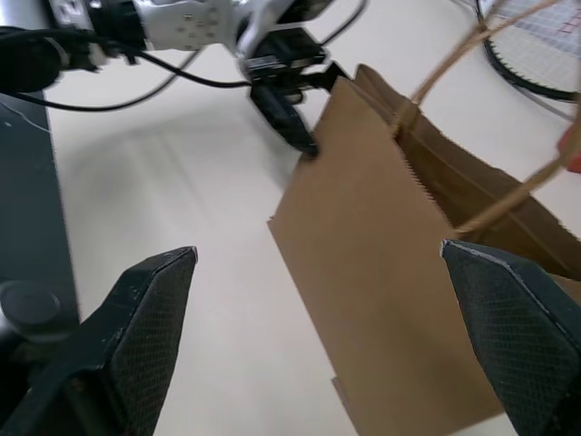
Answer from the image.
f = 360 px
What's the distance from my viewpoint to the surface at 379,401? Its depth is about 21.5 centimeters.
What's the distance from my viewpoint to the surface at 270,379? Its depth is about 24.9 centimeters.
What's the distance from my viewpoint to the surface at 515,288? Its depth is about 7.1 centimeters.
